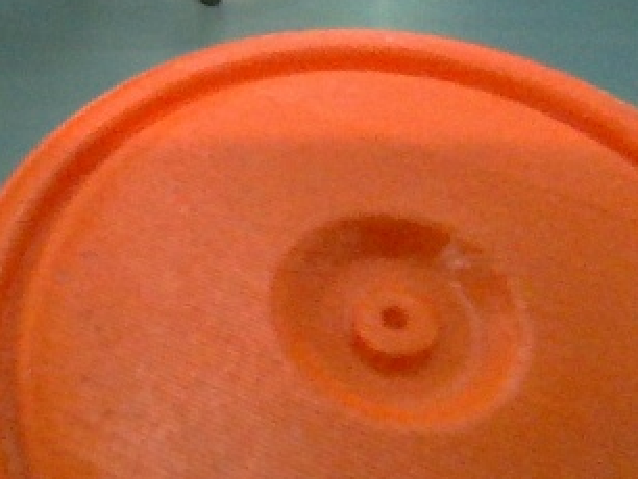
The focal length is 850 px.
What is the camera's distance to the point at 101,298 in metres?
0.073

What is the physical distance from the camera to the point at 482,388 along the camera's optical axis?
0.073m

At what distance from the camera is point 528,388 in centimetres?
7.4

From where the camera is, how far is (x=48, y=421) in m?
0.067

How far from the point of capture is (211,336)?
0.072m

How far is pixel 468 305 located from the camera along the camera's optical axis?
0.077 m

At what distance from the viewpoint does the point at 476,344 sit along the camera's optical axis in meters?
0.076

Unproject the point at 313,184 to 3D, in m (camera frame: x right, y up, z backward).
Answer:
(-0.001, 0.005, -0.080)

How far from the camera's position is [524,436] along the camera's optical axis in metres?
0.072

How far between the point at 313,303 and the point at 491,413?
1.7cm

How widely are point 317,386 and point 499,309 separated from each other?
1.8 cm

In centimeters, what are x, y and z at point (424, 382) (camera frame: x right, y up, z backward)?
(0.8, -1.2, -7.2)

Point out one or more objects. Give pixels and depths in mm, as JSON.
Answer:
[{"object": "orange disc", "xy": [409, 365], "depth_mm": 72}]

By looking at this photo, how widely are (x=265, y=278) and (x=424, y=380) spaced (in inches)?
0.63
